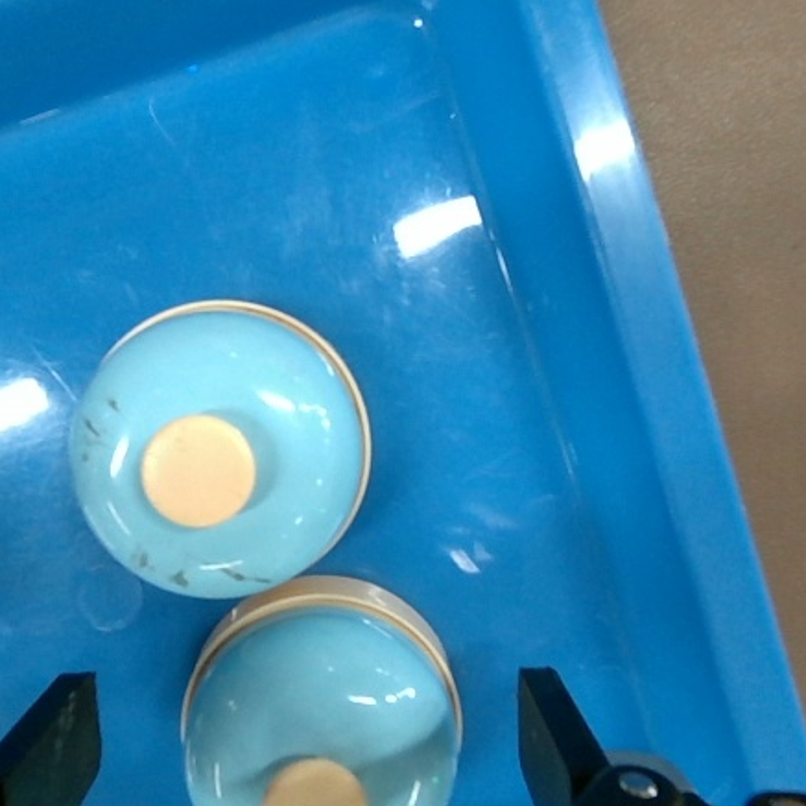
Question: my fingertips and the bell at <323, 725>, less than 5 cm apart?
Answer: yes

